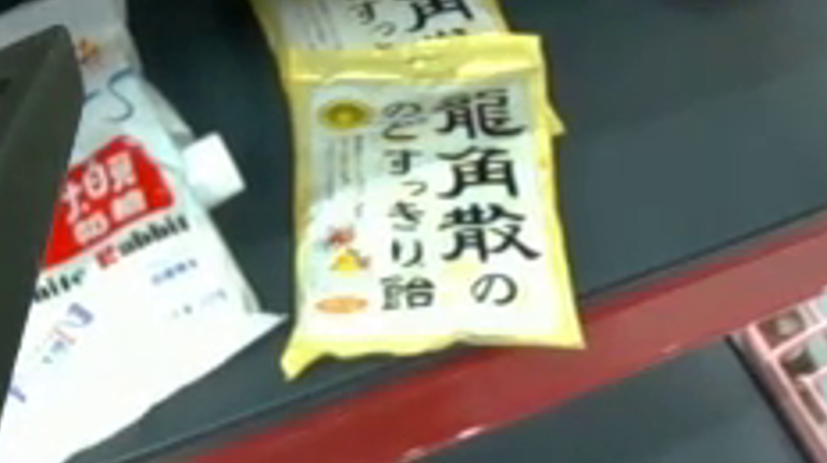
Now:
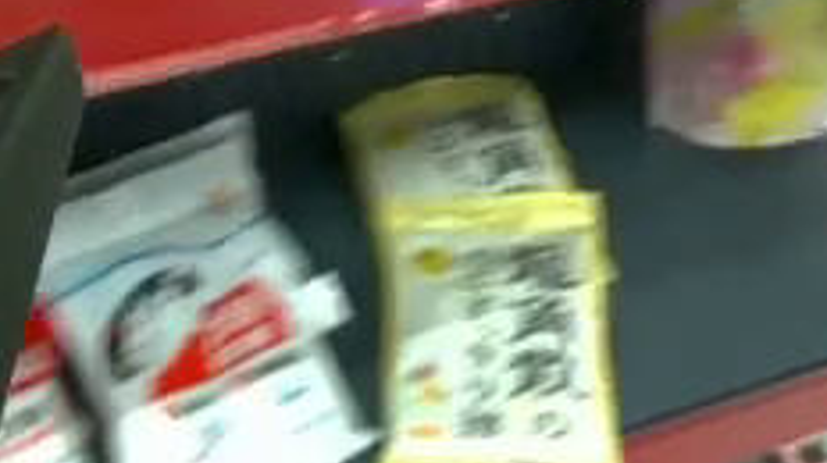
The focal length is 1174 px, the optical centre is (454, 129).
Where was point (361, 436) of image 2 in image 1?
[263, 317]
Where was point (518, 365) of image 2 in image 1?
[454, 223]
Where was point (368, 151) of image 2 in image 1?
[270, 2]
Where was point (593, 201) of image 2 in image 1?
[533, 44]
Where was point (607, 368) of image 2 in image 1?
[559, 225]
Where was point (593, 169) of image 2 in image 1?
[529, 16]
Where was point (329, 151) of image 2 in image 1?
[224, 3]
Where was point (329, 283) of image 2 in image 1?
[216, 145]
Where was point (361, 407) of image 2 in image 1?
[255, 289]
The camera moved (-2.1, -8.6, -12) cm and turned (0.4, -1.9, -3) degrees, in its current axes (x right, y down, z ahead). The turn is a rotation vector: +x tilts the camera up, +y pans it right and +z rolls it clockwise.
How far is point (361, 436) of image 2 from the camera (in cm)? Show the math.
In image 1: (263, 317)
Lens distortion: small
Without the rotation = (263, 317) rotated by (-0.4, 1.9, 3) degrees = (293, 315)
Parallax in y = 315 - 436 = -121 px
Pixels from centre = 315 - 129 = 186 px
Depth = (focal length · move down - pixels from centre · move ahead) / parallax = (1174 · (-8.6) - 186 · (-12)) / (-121) = (-10096.4 - (-2232)) / (-121) = -7864.4 / (-121) = 65.0 cm
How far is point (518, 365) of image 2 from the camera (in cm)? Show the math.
In image 1: (454, 223)
Lens distortion: small
Without the rotation = (454, 223) rotated by (-0.4, 1.9, 3) degrees = (488, 232)
Parallax in y = 232 - 365 = -133 px
Pixels from centre = 232 - 129 = 103 px
Depth = (focal length · move down - pixels from centre · move ahead) / parallax = (1174 · (-8.6) - 103 · (-12)) / (-133) = (-10096.4 - (-1236)) / (-133) = -8860.4 / (-133) = 66.6 cm
